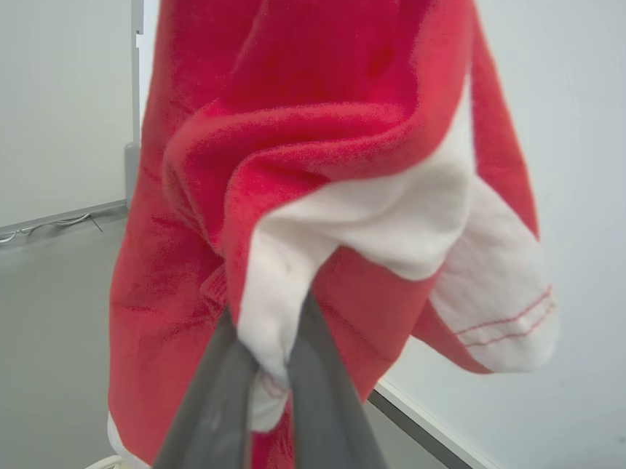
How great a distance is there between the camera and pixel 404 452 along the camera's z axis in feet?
2.042

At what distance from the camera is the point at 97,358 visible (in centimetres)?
66.0

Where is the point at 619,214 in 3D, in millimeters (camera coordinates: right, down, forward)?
(340, -23, 408)

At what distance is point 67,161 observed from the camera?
78.6 centimetres

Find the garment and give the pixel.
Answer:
(322, 137)

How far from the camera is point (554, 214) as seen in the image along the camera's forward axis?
17.70 inches

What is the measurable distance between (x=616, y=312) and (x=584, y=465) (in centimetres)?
23.0

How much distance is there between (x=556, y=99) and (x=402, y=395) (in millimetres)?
521

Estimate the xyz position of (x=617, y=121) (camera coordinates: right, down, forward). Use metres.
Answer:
(0.325, -0.121, 0.395)

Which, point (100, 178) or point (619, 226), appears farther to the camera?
point (100, 178)

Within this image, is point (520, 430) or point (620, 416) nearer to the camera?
point (620, 416)

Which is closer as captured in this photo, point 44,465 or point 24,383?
point 44,465

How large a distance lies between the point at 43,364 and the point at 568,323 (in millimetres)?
880

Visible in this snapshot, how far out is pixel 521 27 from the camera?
43.5 centimetres

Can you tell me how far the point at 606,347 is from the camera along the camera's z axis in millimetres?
436

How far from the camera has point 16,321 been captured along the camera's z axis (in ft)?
2.260

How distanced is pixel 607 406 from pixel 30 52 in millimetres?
1125

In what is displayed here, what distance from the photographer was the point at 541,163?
44.9cm
